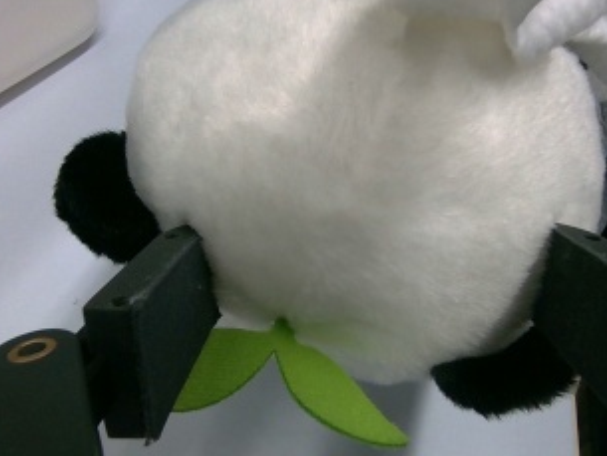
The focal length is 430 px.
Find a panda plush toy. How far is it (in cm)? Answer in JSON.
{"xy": [361, 134], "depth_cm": 7.8}
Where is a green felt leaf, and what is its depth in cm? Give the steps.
Pixel: (329, 395)
Endpoints: (310, 414), (348, 376)
Size in the image = √((348 − 310)² + (414 − 376)²) = 54 px
Physical size ≈ 1.1 cm
Depth = focal length × physical size ÷ size in the image = 430 × 1.1 ÷ 54 = 8.8 cm
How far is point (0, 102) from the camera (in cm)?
24.1
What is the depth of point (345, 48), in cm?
8.0
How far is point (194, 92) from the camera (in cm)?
8.5
